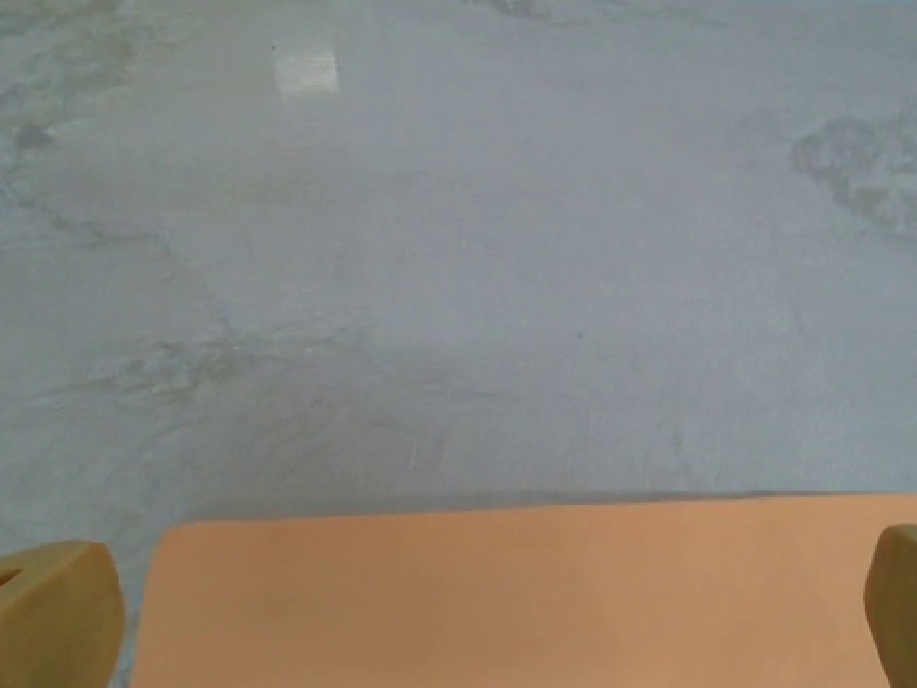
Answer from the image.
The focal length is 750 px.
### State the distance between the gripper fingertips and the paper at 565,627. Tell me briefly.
Straight-line range from the fingertips to the paper at 565,627: 0.147 metres.

